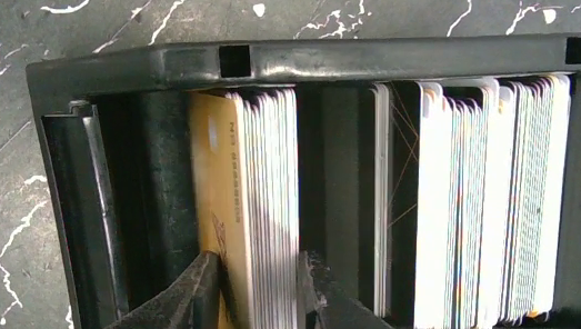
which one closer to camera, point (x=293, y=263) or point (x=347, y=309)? Point (x=347, y=309) is in front.
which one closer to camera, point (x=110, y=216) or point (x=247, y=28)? Point (x=110, y=216) is in front.
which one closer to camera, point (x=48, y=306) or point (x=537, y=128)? Point (x=537, y=128) is in front.
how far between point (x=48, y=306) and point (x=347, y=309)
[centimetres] Somewhere around 14.4 cm.
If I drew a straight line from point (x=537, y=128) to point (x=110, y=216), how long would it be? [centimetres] Close to 13.6 cm.
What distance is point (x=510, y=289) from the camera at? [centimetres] I'd say 16.3 cm.
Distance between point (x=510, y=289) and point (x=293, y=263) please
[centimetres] Approximately 8.0 cm.
